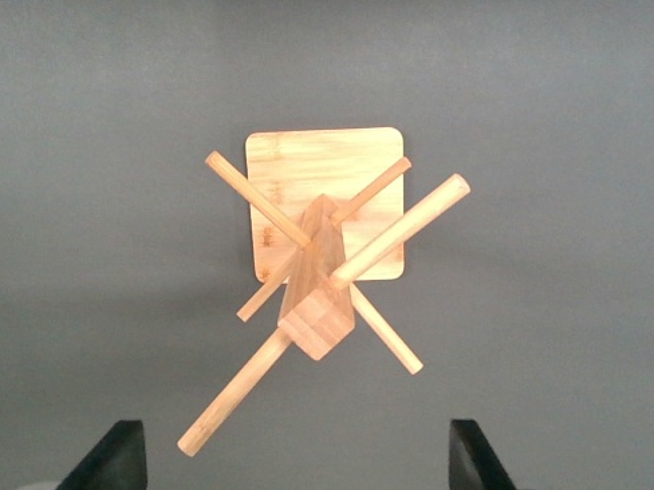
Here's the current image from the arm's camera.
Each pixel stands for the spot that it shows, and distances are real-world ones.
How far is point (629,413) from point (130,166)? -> Best guess: 64.3 cm.
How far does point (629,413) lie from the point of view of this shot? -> I'd estimate 61.7 cm.
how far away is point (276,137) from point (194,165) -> Just about 9.4 cm.
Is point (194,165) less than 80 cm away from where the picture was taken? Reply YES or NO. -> YES
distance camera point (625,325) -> It's about 59.5 cm away.
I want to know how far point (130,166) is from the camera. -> Point (130,166) sits about 55.1 cm away.
